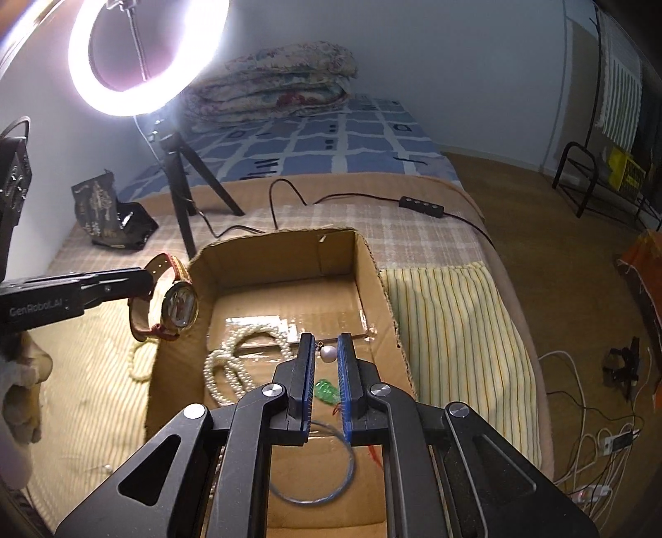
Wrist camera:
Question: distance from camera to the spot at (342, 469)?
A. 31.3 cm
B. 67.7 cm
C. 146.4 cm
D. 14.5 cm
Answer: D.

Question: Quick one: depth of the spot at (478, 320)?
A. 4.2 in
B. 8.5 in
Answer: B.

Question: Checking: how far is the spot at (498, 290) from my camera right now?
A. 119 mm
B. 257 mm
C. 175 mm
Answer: B.

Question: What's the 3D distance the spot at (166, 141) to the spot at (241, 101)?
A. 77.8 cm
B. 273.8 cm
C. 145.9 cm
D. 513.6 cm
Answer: A.

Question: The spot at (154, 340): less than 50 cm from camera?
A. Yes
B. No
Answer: A.

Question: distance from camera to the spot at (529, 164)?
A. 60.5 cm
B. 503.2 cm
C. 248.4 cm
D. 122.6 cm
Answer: D.

